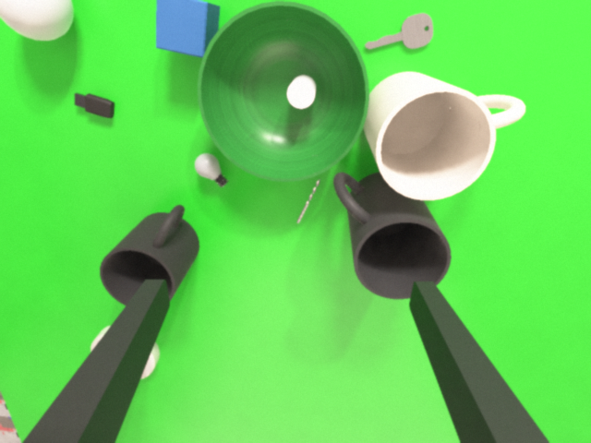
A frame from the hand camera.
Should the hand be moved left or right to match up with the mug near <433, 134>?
right
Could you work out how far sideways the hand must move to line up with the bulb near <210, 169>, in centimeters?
left by 8 centimeters
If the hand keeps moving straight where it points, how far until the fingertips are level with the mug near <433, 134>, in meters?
0.25 meters
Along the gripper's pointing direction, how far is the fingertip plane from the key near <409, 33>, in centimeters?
26 centimeters
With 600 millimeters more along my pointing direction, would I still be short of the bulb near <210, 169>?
no
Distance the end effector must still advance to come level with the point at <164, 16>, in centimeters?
24 centimeters
